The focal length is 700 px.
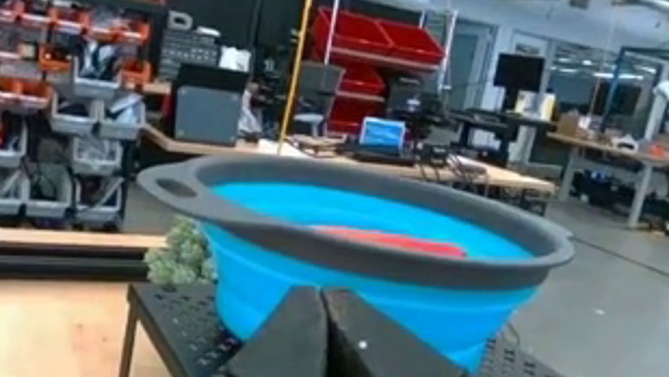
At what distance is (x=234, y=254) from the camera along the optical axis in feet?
1.026

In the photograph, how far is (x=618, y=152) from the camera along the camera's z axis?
6.215 metres

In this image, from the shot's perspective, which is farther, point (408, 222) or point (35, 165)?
point (35, 165)

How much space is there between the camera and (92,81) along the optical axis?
7.457 feet

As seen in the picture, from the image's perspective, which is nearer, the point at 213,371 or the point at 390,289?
the point at 390,289

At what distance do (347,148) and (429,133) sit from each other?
93.1 cm

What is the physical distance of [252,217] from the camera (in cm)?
28.4

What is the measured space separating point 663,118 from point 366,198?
21.361 ft

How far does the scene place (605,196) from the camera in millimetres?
6765

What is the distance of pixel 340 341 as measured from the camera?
8.6 cm

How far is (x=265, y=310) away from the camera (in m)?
0.319

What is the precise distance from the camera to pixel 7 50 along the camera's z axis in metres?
2.247

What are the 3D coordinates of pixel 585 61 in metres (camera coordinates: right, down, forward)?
(2.144, -1.094, 6.387)

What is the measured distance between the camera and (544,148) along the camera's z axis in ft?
21.698

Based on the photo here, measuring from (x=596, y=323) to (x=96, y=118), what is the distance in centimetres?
301.6

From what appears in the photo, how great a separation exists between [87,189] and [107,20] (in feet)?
1.951

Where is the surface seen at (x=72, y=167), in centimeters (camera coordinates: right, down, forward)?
(-91.3, -7.2, 235.3)

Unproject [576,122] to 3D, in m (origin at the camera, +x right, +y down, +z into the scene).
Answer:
(2.022, -0.556, 6.231)

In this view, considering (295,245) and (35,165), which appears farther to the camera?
(35,165)

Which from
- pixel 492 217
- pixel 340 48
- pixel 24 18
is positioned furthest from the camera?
pixel 340 48

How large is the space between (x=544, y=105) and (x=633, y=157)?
3.008 feet

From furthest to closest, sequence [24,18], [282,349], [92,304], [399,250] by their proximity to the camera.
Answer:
[24,18], [92,304], [399,250], [282,349]

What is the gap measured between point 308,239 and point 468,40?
6108mm
